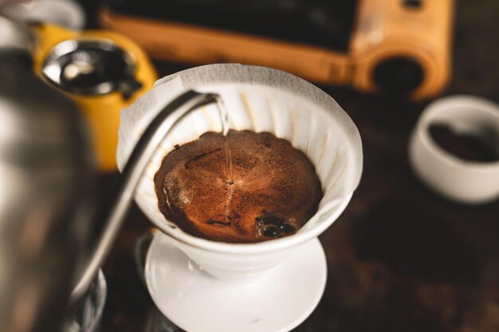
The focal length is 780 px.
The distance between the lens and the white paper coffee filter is 41.6 cm.
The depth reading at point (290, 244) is 38.3 cm.
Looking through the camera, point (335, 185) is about 39.6 cm away.
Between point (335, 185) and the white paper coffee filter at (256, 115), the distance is 5.8 cm.
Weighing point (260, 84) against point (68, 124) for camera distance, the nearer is point (260, 84).
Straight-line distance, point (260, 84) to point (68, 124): 16.0 cm.
